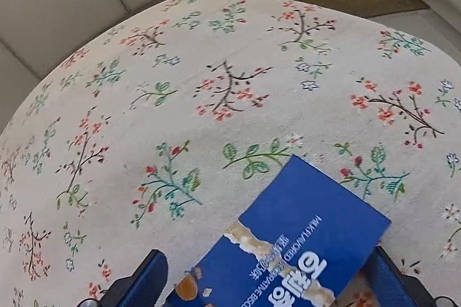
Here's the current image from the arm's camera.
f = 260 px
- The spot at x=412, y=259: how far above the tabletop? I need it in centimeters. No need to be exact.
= 0
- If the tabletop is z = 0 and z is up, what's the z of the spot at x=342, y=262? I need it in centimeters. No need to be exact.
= 2
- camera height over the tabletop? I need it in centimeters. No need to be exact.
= 12
